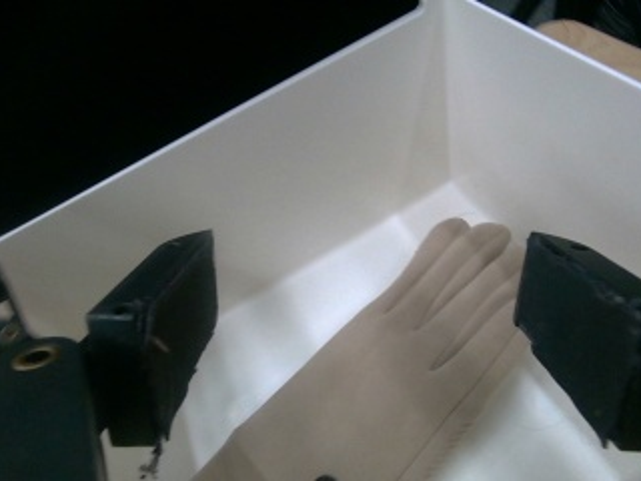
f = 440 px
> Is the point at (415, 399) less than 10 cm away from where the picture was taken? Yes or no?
no
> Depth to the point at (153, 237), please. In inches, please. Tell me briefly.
From where the picture was taken, the point at (153, 237) is about 9.7 in away.
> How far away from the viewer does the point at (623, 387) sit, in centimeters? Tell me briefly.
The point at (623, 387) is at a depth of 6.7 cm.
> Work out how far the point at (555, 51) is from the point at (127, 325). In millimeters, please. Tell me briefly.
From the point at (555, 51) to the point at (127, 325) it is 197 mm.
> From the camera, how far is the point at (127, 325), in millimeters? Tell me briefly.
The point at (127, 325) sits 64 mm from the camera.
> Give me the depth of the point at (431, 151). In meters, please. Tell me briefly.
The point at (431, 151) lies at roughly 0.297 m from the camera.
